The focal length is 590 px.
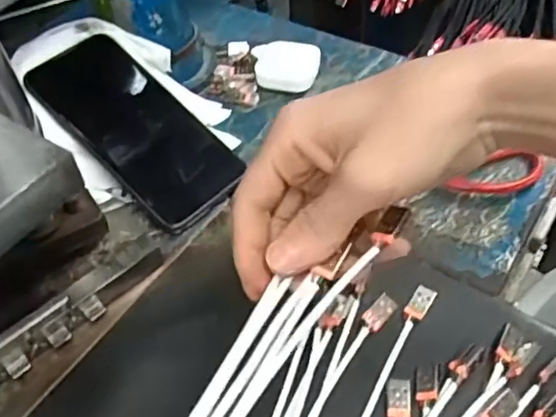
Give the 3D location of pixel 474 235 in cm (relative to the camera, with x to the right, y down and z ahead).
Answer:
(12.6, 1.7, 38.3)

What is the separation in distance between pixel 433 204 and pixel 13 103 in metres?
0.285

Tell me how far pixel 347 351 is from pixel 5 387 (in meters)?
0.195

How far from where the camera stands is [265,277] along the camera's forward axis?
0.898ft

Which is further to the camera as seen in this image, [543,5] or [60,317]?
[543,5]

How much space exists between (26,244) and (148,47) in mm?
178

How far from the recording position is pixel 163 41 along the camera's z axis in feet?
1.503

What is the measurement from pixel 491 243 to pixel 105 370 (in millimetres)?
250

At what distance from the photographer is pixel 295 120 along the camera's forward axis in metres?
0.264

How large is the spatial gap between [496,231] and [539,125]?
0.133 meters

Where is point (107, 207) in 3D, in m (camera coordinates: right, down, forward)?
(-0.116, -0.001, 0.404)

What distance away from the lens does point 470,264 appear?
368mm

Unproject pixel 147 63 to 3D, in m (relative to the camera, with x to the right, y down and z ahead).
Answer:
(-0.100, -0.112, 0.458)

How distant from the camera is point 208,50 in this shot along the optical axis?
20.30 inches

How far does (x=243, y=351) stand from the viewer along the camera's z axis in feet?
0.846

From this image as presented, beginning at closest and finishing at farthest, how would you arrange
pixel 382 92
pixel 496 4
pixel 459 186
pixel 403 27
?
1. pixel 382 92
2. pixel 459 186
3. pixel 496 4
4. pixel 403 27

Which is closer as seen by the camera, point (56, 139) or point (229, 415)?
point (229, 415)

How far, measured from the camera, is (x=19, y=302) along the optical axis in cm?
37.1

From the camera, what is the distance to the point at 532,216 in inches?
15.49

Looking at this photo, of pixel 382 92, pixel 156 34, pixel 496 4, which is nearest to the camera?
pixel 382 92

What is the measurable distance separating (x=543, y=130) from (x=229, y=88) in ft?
0.920

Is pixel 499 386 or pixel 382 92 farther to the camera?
pixel 499 386

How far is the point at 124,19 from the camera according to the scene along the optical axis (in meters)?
0.451
